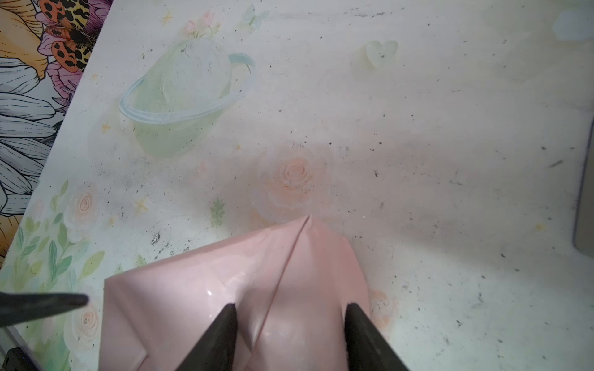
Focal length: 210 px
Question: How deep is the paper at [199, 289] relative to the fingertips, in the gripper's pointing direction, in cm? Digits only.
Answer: 1.1

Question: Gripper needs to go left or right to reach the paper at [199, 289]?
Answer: left

